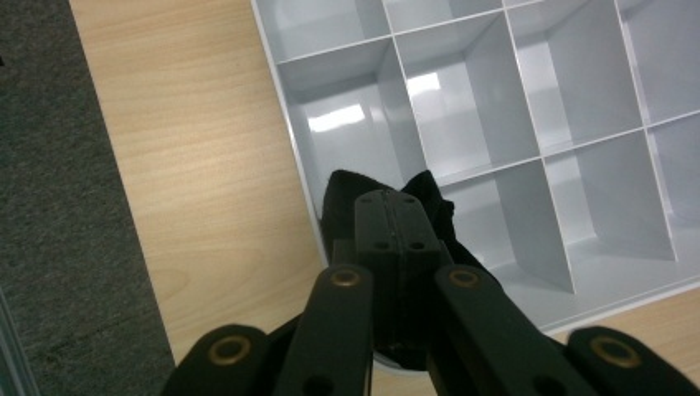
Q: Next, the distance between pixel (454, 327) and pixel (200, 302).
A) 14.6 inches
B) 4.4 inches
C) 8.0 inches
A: C
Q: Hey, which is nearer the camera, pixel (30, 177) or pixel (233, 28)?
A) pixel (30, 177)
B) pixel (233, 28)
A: B
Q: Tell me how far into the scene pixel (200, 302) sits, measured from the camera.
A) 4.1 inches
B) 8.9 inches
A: B
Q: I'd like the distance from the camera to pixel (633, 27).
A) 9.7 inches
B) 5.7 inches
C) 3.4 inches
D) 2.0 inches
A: A
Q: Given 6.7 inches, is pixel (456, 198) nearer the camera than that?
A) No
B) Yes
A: A
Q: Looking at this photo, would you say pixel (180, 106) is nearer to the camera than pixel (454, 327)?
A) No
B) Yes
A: A
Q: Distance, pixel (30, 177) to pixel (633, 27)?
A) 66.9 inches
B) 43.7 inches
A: B
